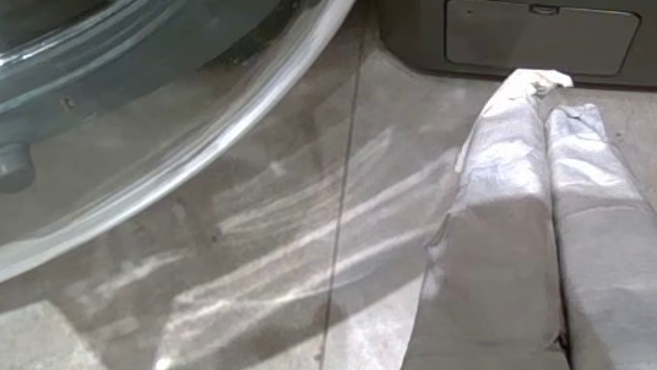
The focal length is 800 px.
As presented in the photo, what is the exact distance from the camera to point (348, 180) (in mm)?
775

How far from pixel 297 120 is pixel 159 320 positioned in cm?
22.3

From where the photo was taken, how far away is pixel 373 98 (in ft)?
2.634

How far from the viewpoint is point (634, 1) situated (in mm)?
615

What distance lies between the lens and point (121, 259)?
2.559 ft

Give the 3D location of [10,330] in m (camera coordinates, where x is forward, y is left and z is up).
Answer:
(0.771, 0.275, -0.127)

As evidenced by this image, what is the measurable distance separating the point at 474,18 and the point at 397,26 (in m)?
0.086

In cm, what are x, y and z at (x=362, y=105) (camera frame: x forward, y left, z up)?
(80.1, -3.5, 7.9)

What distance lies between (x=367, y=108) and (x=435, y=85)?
72 mm

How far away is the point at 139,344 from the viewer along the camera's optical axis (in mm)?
749

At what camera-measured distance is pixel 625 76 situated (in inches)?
28.67

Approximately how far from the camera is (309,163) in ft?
2.582

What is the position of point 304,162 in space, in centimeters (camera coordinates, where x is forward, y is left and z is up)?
(78.9, 2.0, 2.3)

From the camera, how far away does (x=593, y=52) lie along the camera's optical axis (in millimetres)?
698

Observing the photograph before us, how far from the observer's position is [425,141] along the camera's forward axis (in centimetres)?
77.9
